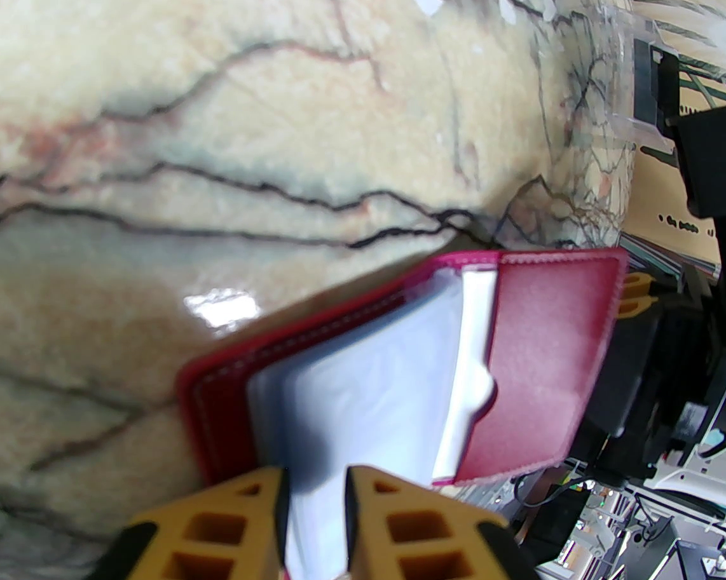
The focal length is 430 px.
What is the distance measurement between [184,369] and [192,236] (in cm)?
2.4

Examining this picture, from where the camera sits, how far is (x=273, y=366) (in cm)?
7.9

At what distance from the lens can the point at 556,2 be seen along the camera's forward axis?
0.502ft

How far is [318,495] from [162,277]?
0.066 meters

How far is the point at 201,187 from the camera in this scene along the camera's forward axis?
0.062 m

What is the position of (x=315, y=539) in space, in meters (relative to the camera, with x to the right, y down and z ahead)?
(-0.011, 0.070, 0.102)

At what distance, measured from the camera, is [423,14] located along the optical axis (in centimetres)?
8.7

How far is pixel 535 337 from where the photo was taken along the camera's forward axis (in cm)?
13.1

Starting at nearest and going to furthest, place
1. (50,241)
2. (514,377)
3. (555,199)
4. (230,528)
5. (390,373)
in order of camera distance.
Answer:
1. (50,241)
2. (230,528)
3. (390,373)
4. (514,377)
5. (555,199)

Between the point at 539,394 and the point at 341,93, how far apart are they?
0.120 meters

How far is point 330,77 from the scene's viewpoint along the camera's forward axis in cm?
7.3

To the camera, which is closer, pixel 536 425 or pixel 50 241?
pixel 50 241

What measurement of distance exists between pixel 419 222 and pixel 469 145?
3.2cm

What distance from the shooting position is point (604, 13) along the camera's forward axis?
24.2cm

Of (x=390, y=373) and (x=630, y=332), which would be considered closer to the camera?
(x=390, y=373)

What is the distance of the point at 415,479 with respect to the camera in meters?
0.133

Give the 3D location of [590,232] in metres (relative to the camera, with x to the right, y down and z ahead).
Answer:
(0.187, -0.044, 0.305)
